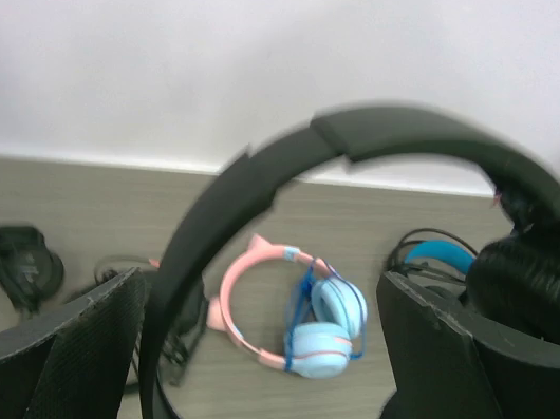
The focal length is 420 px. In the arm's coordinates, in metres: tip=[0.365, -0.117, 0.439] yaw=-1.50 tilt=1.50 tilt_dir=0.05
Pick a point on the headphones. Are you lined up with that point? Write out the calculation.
Headphones: pixel (319, 346)
Spot straight below the gripper: (265, 277)
Gap right in the picture ≈ 0.154 m
Gap up in the picture ≈ 0.104 m (measured in the arm's xy plane; from this camera angle, the point appears below the landing spot)
Picture right, in the arm's axes = (cos(yaw), sin(yaw)) = (cos(-1.50), sin(-1.50)) = (0.071, -0.997)
Picture up, in the arm's axes = (-sin(yaw), cos(yaw)) = (0.997, 0.071)
Move = gap right × picture right + gap up × picture up = 0.154 × (0.071, -0.997) + 0.104 × (0.997, 0.071) = (0.115, -0.146) m
New position = tip + move = (0.365, -0.117) + (0.115, -0.146) = (0.480, -0.263) m
Distance to move = √(0.115² + (-0.146)²) = 0.186 m
Lined up (within 0.02 m)? 0.186 ≥ 0.02, so no
